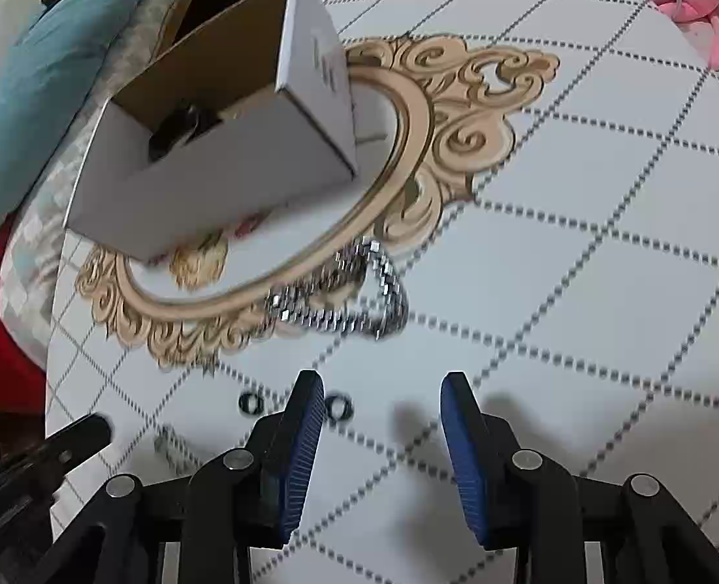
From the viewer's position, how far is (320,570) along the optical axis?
0.499 feet

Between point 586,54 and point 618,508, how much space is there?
0.216m

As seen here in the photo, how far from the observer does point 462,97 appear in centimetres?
19.1

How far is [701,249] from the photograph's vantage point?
0.121m

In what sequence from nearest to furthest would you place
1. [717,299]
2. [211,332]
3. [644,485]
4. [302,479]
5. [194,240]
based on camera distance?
[644,485] < [302,479] < [717,299] < [211,332] < [194,240]

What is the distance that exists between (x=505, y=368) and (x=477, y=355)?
1.2 centimetres

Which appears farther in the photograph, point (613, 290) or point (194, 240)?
point (194, 240)

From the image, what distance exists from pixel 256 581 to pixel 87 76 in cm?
65.4

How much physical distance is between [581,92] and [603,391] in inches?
5.68

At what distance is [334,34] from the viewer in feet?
0.717

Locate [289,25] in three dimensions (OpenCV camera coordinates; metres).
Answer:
(-0.035, -0.124, 0.158)

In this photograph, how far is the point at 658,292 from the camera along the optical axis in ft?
0.416

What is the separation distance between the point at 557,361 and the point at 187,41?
0.930 ft

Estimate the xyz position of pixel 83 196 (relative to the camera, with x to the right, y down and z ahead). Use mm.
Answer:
(-185, -62, 217)

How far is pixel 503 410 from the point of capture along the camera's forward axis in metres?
0.143

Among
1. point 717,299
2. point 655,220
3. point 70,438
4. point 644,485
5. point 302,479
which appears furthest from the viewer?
point 70,438

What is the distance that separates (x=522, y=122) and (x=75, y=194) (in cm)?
27.0

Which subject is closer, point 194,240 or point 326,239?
point 326,239

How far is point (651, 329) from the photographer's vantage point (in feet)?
0.411

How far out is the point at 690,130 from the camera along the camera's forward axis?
0.132m

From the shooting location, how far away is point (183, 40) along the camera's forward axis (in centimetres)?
21.3

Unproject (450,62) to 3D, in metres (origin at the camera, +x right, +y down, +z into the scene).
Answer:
(0.051, -0.133, 0.202)

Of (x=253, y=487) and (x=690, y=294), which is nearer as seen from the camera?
(x=253, y=487)
